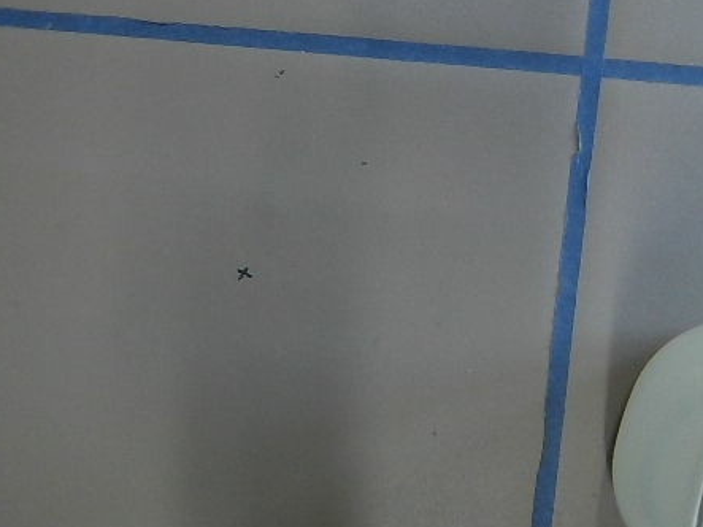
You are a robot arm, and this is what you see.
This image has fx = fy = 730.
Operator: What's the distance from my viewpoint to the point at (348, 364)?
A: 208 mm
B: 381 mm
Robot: B: 381 mm
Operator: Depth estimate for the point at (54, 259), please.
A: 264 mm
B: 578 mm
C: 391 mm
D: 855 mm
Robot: C: 391 mm
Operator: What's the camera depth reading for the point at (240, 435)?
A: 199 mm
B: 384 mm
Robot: B: 384 mm
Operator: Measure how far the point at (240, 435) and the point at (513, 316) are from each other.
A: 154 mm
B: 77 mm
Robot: A: 154 mm
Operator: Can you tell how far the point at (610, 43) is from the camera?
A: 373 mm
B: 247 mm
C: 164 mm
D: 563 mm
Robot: A: 373 mm
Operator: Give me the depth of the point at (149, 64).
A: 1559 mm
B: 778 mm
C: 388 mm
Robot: C: 388 mm
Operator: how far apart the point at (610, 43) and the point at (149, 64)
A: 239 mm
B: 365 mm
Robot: A: 239 mm
